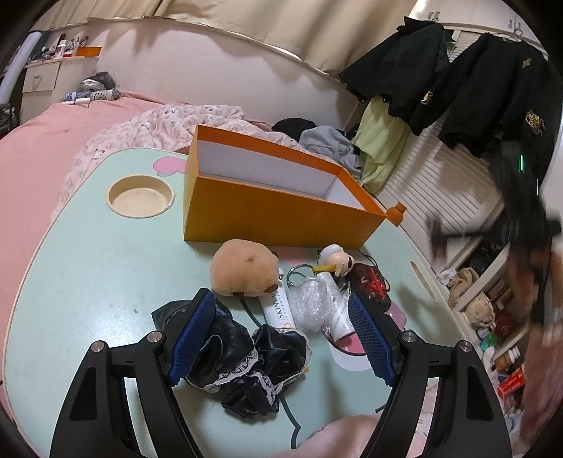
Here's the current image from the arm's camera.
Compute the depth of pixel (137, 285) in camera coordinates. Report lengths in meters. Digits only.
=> 0.141
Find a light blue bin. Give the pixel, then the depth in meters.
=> No light blue bin in view.
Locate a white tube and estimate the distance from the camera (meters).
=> (278, 307), 0.158 metres
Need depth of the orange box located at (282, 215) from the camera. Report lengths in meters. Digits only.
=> 0.212
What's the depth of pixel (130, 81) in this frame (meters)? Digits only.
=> 0.794
